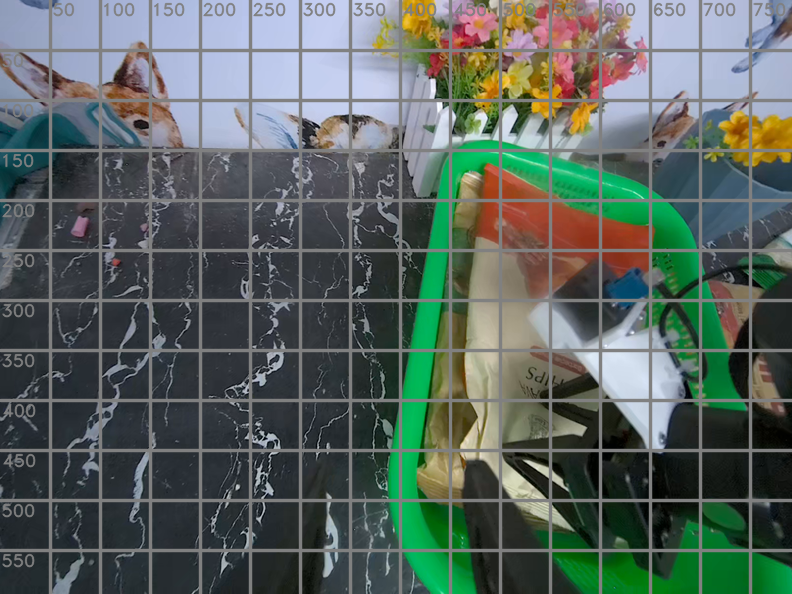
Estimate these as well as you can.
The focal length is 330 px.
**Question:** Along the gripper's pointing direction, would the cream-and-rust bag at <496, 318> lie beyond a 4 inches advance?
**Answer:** yes

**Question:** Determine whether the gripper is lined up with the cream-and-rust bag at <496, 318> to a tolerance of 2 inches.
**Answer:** no

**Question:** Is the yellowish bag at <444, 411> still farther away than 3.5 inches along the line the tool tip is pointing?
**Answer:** yes

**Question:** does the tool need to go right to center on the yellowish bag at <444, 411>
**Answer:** yes

